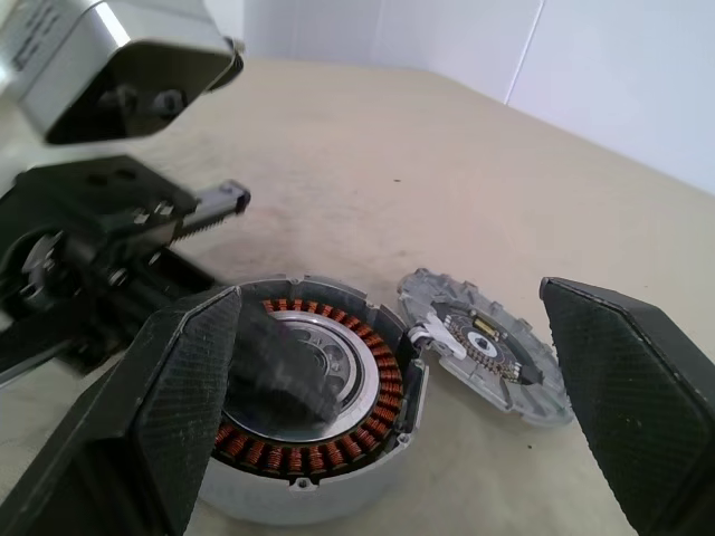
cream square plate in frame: No.
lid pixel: (486, 361)
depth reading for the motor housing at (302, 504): 123 millimetres.
